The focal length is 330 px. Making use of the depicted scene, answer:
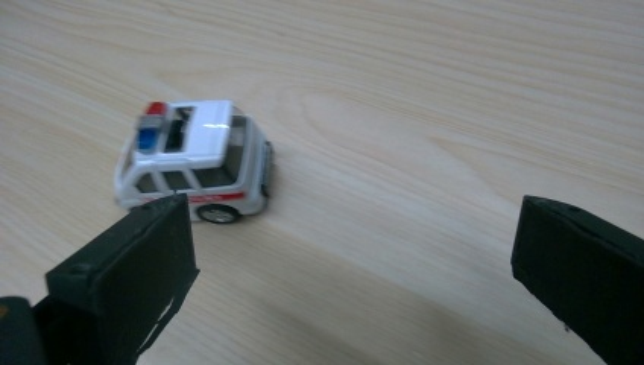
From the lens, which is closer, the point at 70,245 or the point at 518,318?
the point at 518,318

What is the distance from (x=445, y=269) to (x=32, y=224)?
7.07 inches

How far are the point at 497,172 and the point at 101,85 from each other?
216 millimetres

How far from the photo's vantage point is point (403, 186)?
14.4 cm

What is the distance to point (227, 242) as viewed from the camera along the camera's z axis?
5.39 inches

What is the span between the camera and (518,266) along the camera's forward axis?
0.083 metres

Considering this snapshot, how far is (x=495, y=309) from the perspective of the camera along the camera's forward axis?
11.7 cm

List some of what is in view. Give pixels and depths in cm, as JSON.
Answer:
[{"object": "toy police car", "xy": [192, 161], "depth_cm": 11.7}]

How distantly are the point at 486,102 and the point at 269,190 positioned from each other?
0.378ft

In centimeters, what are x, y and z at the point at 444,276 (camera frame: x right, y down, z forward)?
(4.6, 3.5, 12.4)

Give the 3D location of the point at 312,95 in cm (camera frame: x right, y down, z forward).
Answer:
(-0.5, -4.6, 17.5)

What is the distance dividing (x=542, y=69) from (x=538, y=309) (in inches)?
4.92

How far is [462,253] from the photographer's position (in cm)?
12.8

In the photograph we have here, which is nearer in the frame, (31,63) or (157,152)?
(157,152)

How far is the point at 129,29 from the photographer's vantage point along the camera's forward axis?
214mm

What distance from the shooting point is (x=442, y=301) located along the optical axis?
11.9 centimetres

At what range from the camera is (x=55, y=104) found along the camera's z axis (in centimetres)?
18.6

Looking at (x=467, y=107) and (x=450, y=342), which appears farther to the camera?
(x=467, y=107)
